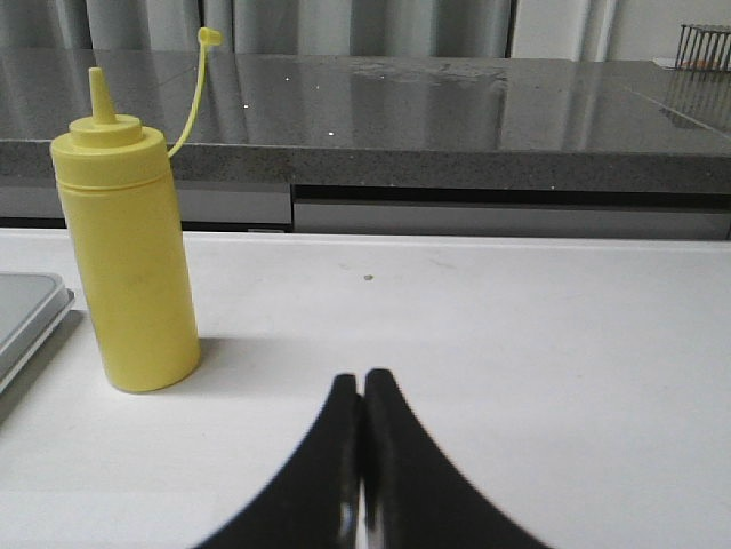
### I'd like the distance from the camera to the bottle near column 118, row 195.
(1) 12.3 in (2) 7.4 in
(1)

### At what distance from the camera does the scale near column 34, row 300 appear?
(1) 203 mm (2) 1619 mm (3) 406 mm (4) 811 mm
(3)

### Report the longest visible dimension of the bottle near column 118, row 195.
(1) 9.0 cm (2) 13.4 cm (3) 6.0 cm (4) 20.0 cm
(4)

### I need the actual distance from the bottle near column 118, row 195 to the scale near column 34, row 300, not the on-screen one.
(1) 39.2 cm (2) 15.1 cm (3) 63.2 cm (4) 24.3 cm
(2)

